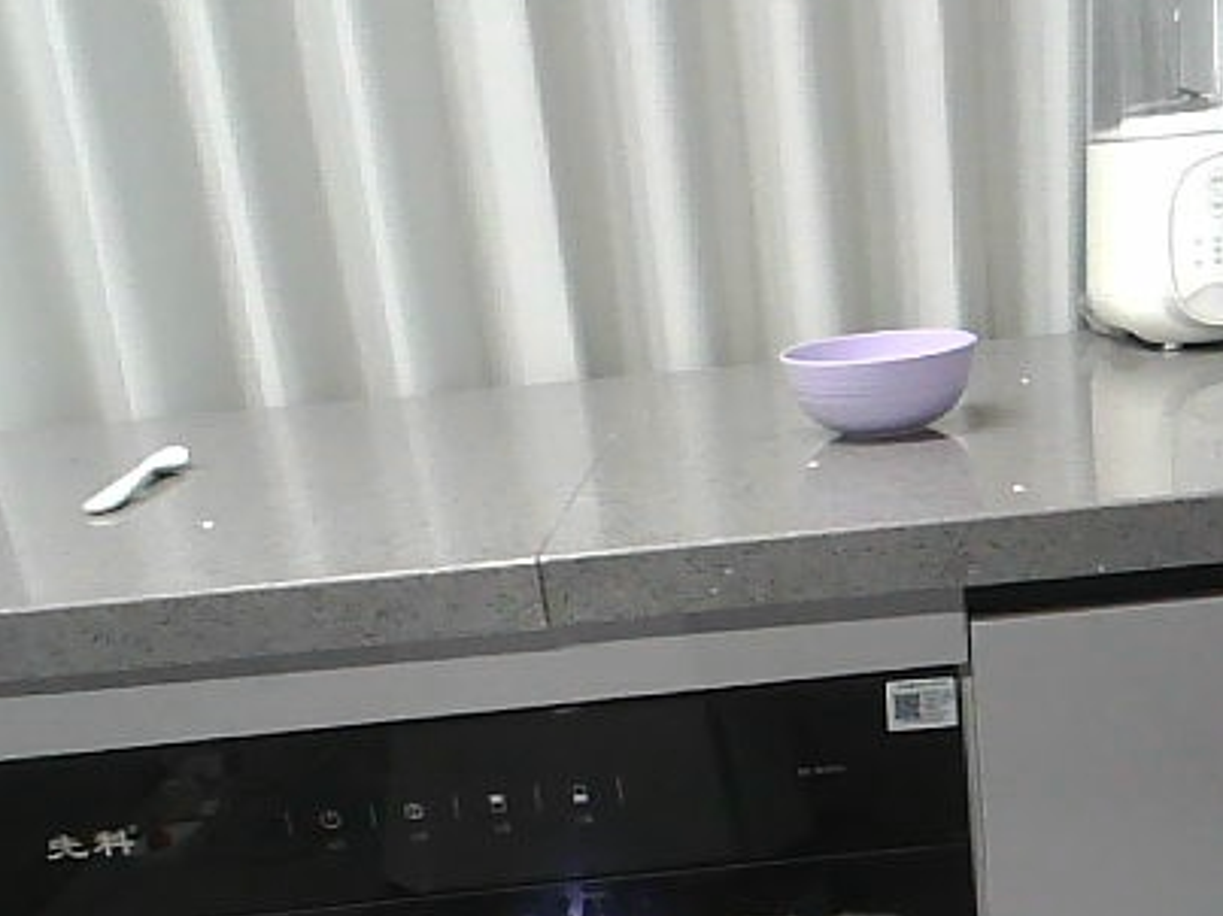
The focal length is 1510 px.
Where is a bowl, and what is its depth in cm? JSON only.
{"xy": [866, 383], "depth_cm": 97.6}
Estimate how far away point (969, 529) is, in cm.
80.6
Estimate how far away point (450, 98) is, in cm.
136.4
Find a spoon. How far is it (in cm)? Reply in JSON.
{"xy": [165, 459], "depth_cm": 114.8}
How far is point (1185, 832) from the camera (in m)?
0.886
